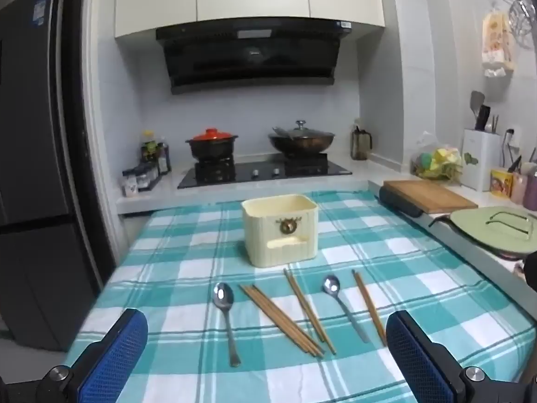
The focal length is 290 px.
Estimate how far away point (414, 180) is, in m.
0.977
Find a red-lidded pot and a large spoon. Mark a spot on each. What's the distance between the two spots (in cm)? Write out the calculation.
Red-lidded pot: pixel (209, 146), depth ≈ 119.7 cm
Large spoon: pixel (222, 297), depth ≈ 51.4 cm
Offset in the image plane ≈ 51.6 cm
Depth offset = 119.7 - 51.4 = 68.3 cm
Straight-line distance = √(offset in the image plane² + depth offset²) = √(51.6² + 68.3²) = 85.6 cm
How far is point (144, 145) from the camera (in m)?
1.324
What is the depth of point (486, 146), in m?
0.829
